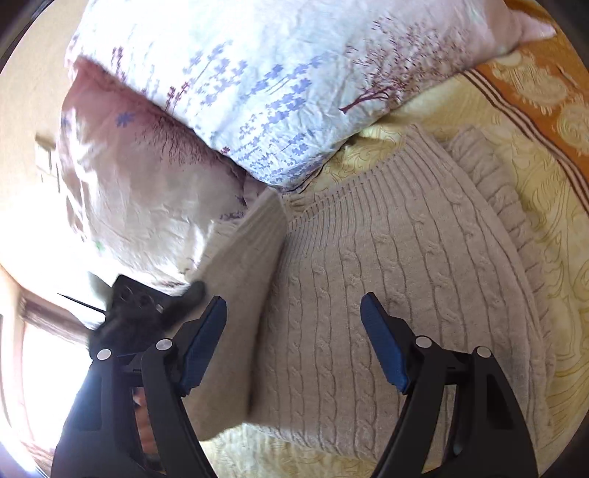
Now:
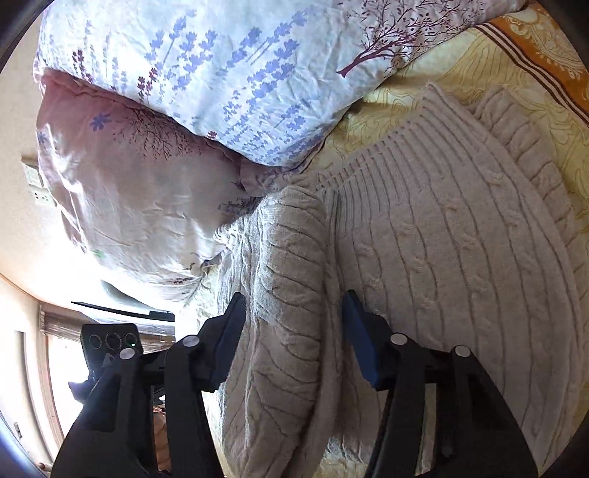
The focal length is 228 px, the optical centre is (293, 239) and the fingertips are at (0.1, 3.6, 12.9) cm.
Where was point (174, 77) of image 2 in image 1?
[203, 94]
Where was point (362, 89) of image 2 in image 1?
[358, 125]
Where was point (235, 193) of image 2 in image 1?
[237, 206]
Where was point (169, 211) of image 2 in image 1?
[174, 214]
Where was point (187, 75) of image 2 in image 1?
[215, 94]
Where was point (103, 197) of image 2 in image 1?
[115, 190]
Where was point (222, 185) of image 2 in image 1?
[226, 197]
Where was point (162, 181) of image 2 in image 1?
[173, 184]
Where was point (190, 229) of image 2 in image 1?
[191, 234]
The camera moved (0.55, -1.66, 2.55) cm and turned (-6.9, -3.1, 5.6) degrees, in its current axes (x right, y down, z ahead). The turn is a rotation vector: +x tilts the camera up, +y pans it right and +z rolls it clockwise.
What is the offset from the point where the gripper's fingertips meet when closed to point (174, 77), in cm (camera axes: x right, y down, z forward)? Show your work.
In image 1: (203, 94)
Lens distortion: too large to triangulate
Estimated depth ≈ 11.7 cm
Right of the camera ≈ -8.7 cm
Down from the camera ≈ -11.8 cm
From the fingertips = (right, down, depth) - fingertips = (-8.7, -11.8, 11.7) - (0.1, 3.6, 12.9) = (-8.8, -15.4, -1.2) cm
Between the fingers? no
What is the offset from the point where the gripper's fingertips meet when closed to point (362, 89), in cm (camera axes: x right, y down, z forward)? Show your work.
In image 1: (358, 125)
Lens distortion: too large to triangulate
Estimated depth ≈ 13.7 cm
Right of the camera ≈ 5.1 cm
Down from the camera ≈ -11.2 cm
From the fingertips = (right, down, depth) - fingertips = (5.1, -11.2, 13.7) - (0.1, 3.6, 12.9) = (5.0, -14.8, 0.8) cm
Between the fingers? no
